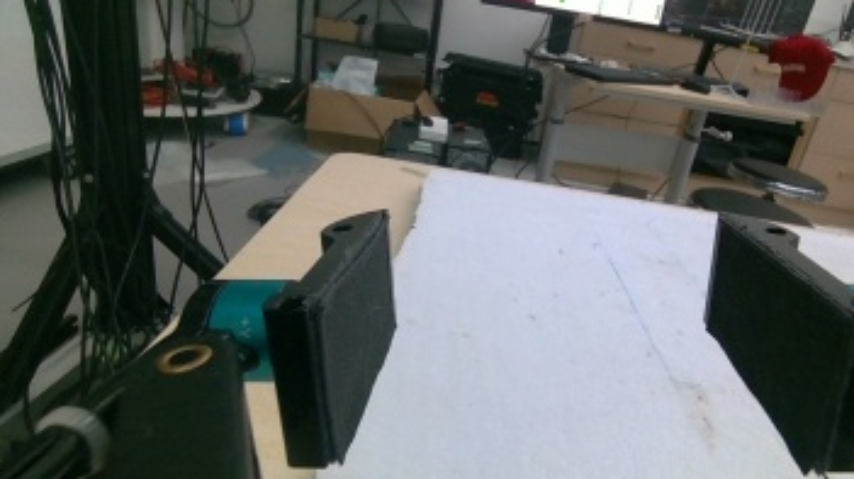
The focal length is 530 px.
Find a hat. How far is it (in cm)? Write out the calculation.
Location: (804, 57)
Edges: (794, 37), (815, 94)
Size in the image = √((815 − 794)² + (94 − 37)²) = 61 px
True size ≈ 19.3 cm
Depth = focal length × true size / size in the image = 530 × 19.3 / 61 = 167.7 cm
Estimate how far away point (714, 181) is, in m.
2.711
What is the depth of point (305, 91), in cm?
286.2
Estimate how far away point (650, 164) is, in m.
2.177
